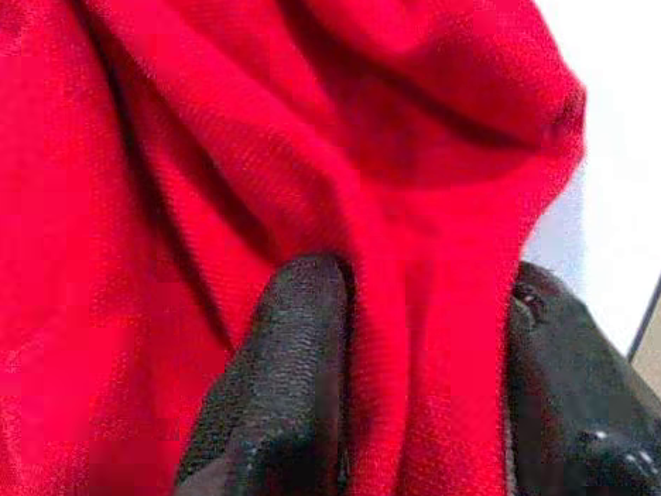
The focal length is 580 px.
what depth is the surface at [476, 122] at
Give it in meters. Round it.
0.10 m.
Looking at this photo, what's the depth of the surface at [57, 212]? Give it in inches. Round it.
4 in.
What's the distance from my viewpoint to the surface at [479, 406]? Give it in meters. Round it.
0.07 m.
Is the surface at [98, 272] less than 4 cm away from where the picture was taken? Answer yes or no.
No.
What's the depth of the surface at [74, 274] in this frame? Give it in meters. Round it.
0.09 m.
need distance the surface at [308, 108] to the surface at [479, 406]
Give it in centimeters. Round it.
6 cm.
